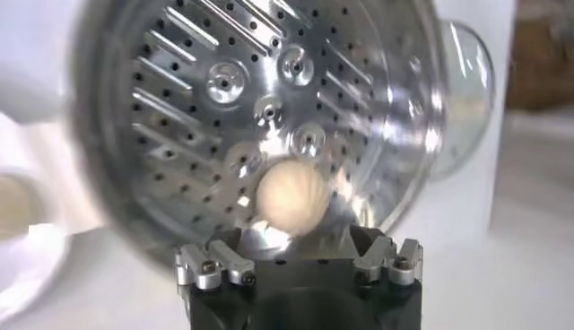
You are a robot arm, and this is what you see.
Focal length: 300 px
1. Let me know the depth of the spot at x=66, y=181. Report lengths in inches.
The depth is 7.9 in.
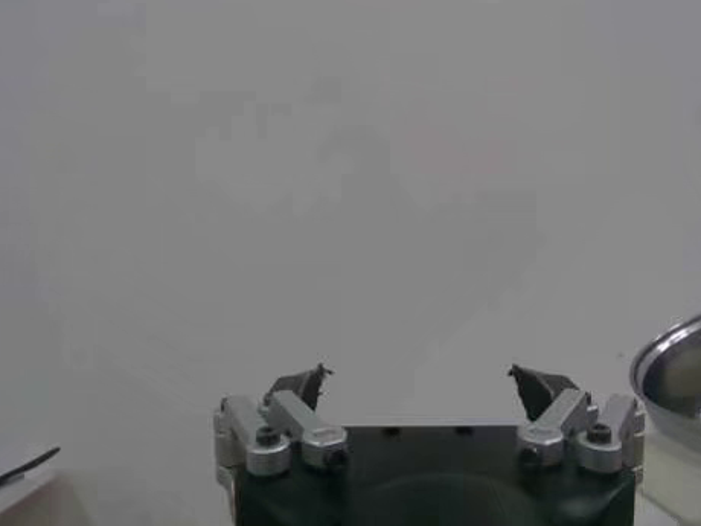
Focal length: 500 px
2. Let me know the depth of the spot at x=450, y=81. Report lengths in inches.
The depth is 24.7 in.
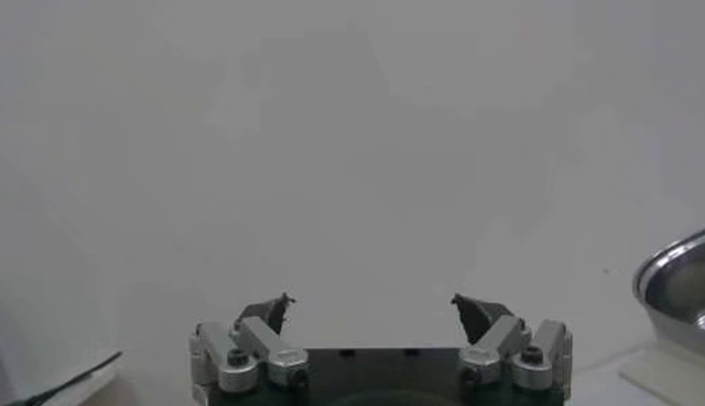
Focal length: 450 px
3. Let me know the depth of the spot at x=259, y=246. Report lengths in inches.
The depth is 26.6 in.
